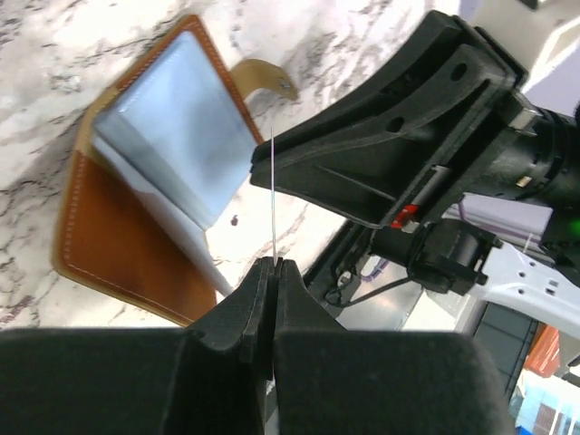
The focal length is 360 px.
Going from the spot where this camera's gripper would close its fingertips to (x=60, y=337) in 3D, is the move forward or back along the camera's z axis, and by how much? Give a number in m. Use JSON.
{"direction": "back", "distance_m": 0.116}

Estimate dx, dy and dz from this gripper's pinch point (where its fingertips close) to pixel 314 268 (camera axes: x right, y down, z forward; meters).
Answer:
(0.032, 0.037, 0.273)

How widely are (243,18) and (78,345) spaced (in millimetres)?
223

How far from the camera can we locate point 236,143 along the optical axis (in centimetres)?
22.7

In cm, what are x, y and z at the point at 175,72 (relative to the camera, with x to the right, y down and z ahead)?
(-5.9, -7.5, 17.6)

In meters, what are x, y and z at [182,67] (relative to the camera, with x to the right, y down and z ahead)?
(-0.056, -0.078, 0.179)

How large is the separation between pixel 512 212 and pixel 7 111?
0.736m

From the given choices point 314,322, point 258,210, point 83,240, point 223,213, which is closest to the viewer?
point 314,322

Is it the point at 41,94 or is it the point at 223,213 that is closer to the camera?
the point at 41,94

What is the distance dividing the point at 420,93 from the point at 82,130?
15.4 centimetres

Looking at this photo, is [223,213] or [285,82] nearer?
[285,82]

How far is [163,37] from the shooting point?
0.176 m

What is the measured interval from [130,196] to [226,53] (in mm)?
101

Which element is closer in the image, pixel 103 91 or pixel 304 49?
pixel 103 91

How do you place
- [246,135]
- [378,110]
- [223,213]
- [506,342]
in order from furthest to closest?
[506,342], [223,213], [246,135], [378,110]

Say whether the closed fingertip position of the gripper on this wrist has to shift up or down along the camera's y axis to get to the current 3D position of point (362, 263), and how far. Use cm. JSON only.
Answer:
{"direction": "down", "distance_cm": 3.8}

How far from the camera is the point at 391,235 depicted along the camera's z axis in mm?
464

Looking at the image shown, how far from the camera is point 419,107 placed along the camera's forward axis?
15.8 centimetres

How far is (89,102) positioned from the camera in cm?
16.1

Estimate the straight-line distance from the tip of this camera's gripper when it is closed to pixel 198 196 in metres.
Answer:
0.091

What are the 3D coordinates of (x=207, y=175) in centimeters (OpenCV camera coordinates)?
(-5.2, -2.8, 21.6)

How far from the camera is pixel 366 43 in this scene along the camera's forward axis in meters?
0.328

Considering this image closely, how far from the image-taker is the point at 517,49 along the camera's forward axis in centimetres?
15.7

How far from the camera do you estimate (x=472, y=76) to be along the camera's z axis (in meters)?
0.142

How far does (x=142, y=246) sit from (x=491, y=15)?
0.660ft

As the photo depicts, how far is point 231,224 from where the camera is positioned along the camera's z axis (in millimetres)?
268

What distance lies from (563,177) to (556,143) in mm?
21
